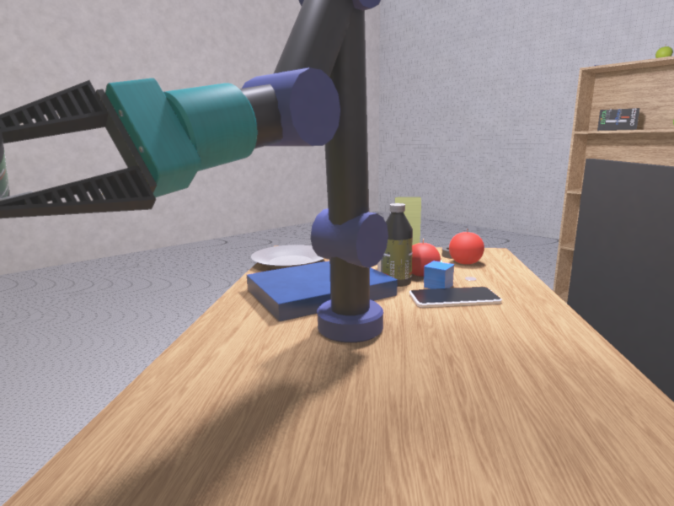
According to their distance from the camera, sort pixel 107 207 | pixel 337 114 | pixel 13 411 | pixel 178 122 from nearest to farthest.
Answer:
pixel 107 207 < pixel 178 122 < pixel 337 114 < pixel 13 411

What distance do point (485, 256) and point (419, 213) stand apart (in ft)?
4.310

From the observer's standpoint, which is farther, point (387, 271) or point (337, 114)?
point (387, 271)

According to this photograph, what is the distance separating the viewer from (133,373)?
5.665 ft

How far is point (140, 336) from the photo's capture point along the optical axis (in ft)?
6.749

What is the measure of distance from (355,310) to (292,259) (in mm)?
446

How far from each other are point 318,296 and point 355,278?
0.414 ft

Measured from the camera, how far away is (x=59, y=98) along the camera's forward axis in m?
0.331

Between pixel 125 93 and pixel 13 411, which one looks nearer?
pixel 125 93

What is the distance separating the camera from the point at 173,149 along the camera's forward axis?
13.77 inches

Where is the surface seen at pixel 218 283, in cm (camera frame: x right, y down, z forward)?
(-78.0, 20.3, 279.1)

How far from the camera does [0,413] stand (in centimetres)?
148.2

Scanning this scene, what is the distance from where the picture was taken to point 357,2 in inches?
19.94

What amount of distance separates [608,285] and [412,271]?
0.449 m

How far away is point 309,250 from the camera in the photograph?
1086mm

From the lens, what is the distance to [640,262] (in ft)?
2.710

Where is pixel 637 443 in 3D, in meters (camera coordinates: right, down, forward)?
(0.290, 0.183, 0.409)

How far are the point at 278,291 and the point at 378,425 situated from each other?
1.159 feet

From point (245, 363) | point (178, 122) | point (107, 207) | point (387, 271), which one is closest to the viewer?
point (107, 207)

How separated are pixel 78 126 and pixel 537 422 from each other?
20.13 inches

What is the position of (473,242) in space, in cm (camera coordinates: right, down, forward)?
(30.8, -2.4, 95.3)

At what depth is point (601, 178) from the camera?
982 mm

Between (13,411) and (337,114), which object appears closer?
(337,114)
